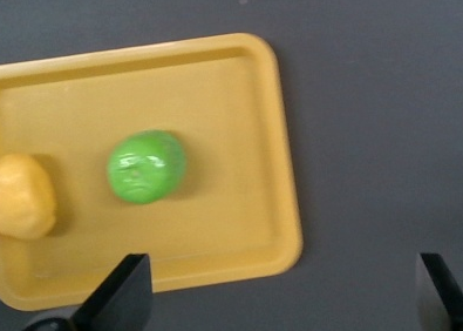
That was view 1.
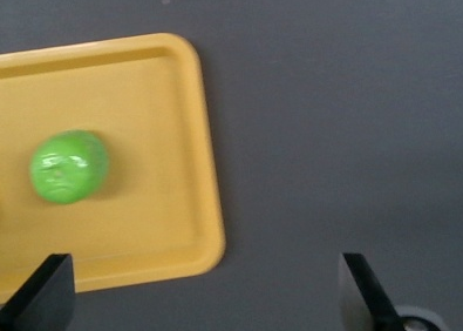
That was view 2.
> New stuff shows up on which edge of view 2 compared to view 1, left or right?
right
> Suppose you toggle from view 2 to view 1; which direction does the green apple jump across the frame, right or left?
right
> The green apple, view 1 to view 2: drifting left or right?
left
